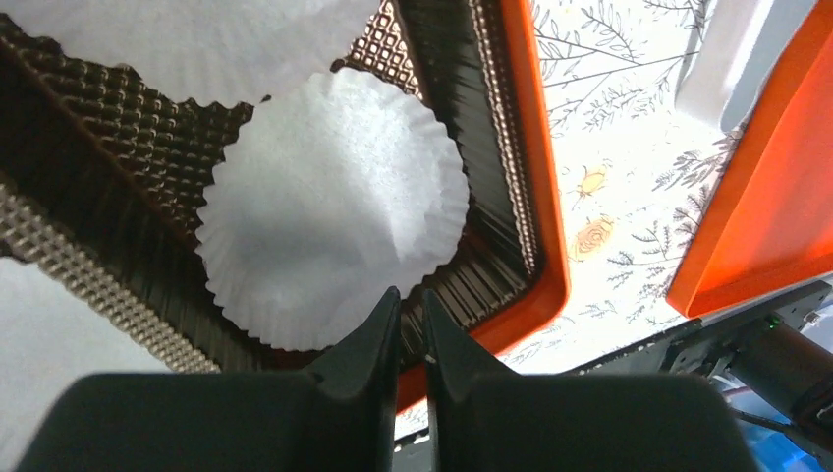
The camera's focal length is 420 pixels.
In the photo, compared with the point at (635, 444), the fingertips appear higher.
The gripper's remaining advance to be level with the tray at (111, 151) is 0.011 m.
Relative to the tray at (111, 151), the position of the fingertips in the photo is lower.
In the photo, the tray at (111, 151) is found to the left of the gripper.
